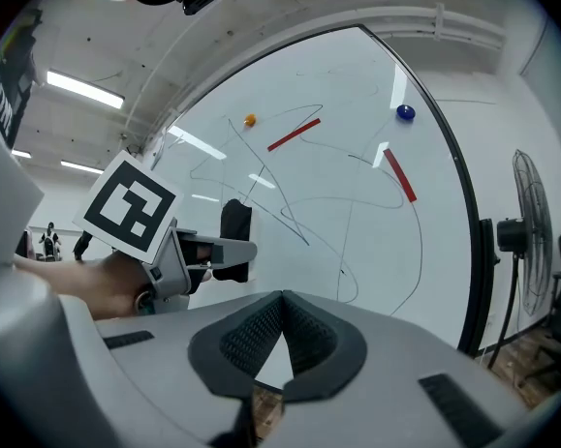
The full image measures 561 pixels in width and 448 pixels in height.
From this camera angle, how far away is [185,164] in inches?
15.58

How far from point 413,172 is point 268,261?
9.87 inches

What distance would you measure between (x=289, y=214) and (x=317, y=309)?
0.162 meters

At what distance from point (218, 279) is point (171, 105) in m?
2.587

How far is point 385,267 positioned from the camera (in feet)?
0.524

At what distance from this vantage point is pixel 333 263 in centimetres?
19.0

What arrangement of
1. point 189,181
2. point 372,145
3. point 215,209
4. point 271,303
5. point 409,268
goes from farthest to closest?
point 189,181, point 215,209, point 372,145, point 409,268, point 271,303

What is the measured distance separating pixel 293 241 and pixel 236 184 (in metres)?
0.163

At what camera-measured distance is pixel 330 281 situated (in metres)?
0.190

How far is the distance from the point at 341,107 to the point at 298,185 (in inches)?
6.19

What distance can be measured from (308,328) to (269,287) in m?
0.168

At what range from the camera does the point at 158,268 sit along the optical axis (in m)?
0.089

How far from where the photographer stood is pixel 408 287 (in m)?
0.142

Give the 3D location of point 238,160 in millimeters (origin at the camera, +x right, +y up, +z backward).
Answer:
(-88, 135, -287)

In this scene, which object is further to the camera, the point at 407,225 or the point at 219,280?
the point at 219,280

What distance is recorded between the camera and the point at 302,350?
3.06 inches

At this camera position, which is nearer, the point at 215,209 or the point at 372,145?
the point at 372,145

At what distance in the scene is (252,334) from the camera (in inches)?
2.75

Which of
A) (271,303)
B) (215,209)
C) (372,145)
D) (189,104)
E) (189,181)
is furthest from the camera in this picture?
(189,104)

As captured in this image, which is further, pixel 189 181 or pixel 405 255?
pixel 189 181

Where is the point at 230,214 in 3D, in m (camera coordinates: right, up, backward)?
(-0.077, 0.015, -0.217)

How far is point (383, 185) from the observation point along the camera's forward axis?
167 mm

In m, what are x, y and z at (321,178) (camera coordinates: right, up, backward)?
(0.060, 0.068, -0.207)
